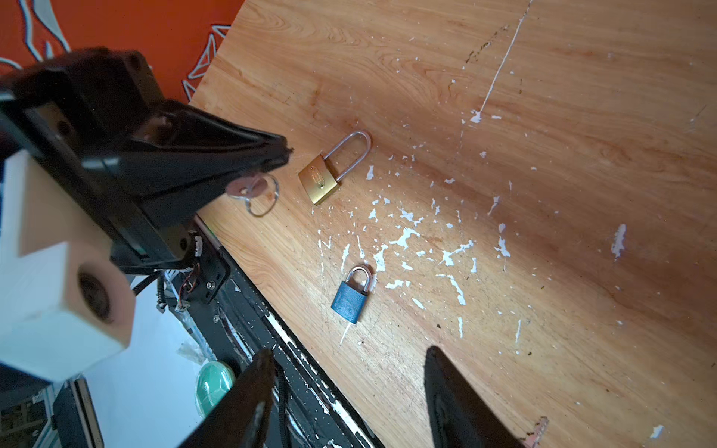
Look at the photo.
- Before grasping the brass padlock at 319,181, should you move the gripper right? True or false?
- False
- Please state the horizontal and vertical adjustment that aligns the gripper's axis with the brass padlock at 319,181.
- Left by 3.9 cm / down by 3.1 cm
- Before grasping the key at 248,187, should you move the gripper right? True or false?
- False
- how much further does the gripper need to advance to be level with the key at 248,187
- Approximately 8.1 cm
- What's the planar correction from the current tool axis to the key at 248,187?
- Left by 5.9 cm / up by 3.4 cm
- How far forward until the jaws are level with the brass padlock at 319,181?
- Approximately 27.9 cm
